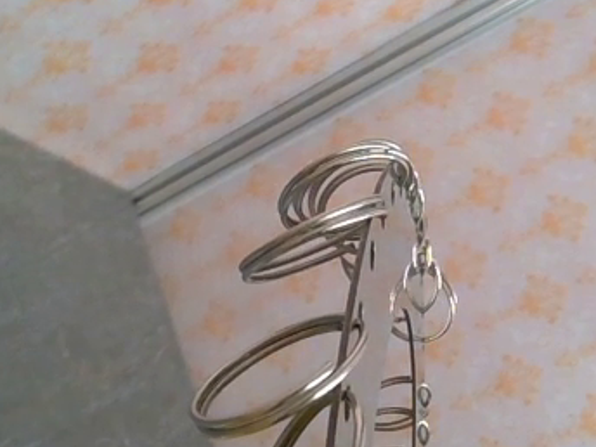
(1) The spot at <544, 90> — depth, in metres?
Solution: 0.807
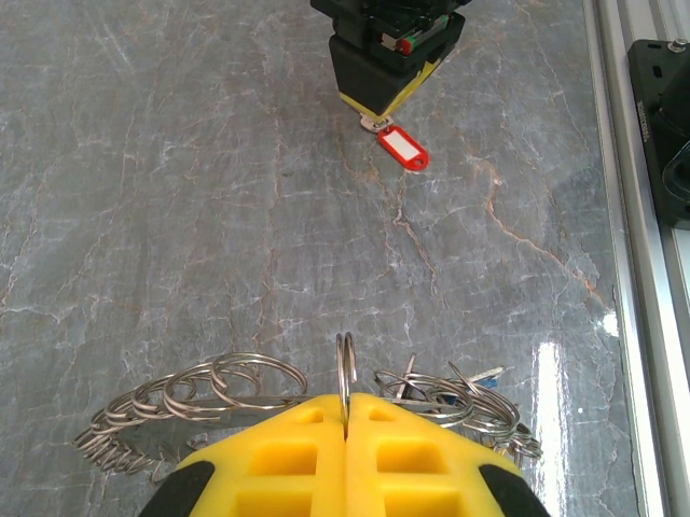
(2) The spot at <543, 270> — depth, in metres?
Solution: 0.272
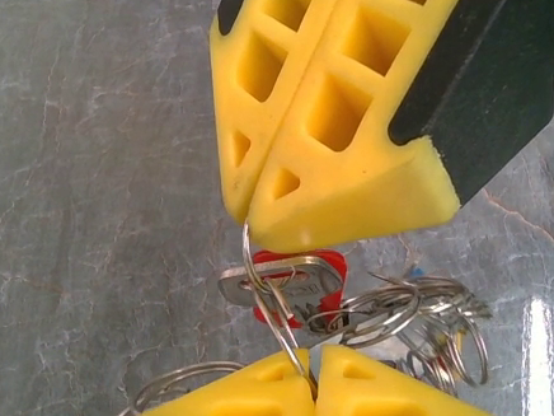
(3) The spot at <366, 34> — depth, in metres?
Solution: 0.078
